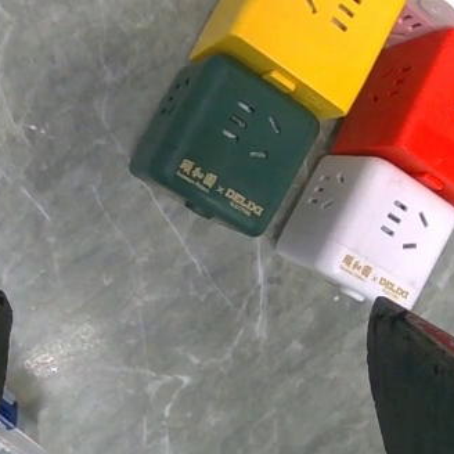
If I poke the plug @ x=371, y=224 on its right side, will it slide toward the centre of the photo?
yes
After mirroring the image left-to-right, which would appear higher, the plug or the yellow cube @ x=310, y=4?
the yellow cube
If one sentence says the plug is not left of centre and another says the plug is not right of centre, which sentence is correct, the first or the second?
the first
Going from the top of the image toward the bottom, which do you get to later: the yellow cube @ x=310, y=4 or the plug?
the plug
If this photo were placed immediately to the right of another photo, would the yellow cube @ x=310, y=4 be closer to the join than to this photo's outer edge?
no
